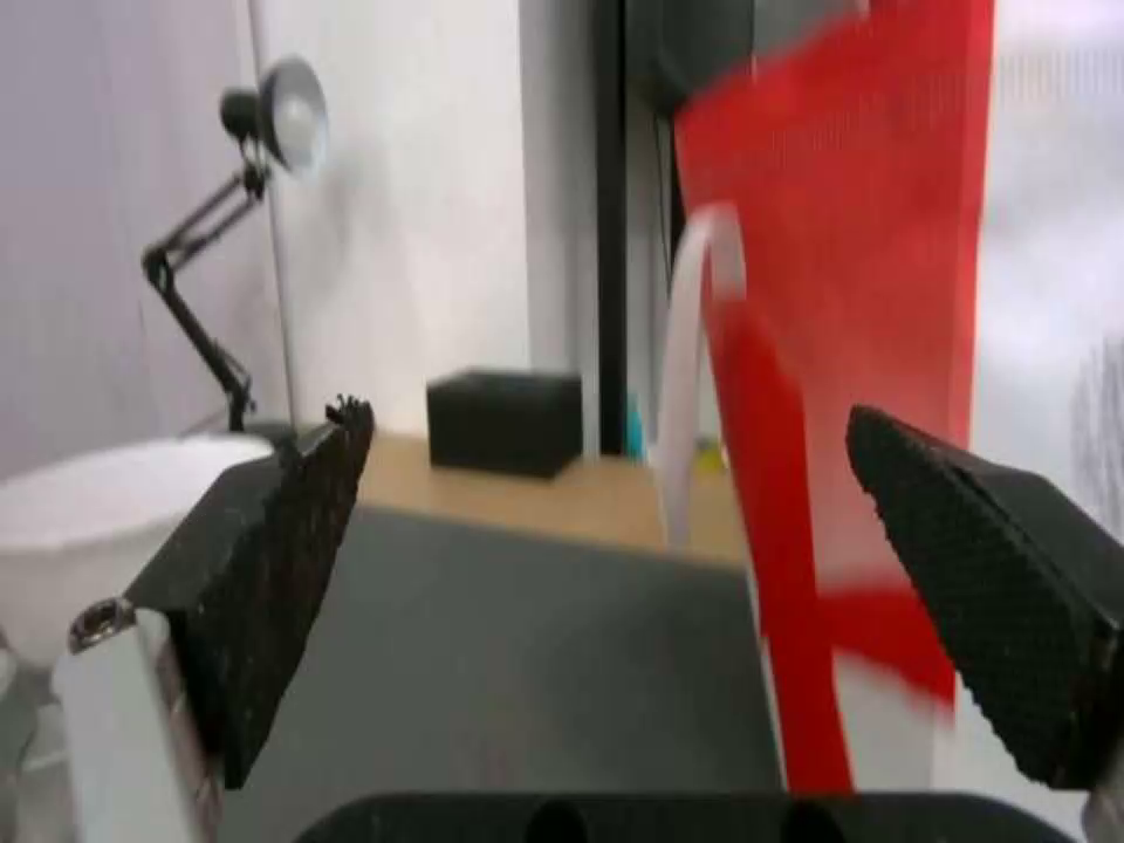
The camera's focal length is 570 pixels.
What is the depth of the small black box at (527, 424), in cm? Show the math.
Actual size ≈ 22.9 cm
Opposite edges: (428, 419), (582, 427)
Size in the image = √((582 - 428)² + (427 - 419)²) = 154 px
Depth = focal length · actual size / size in the image = 570 · 22.9 / 154 = 84.8 cm
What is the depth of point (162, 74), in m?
1.067
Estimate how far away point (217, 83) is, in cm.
103.9
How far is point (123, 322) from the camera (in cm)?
111.4
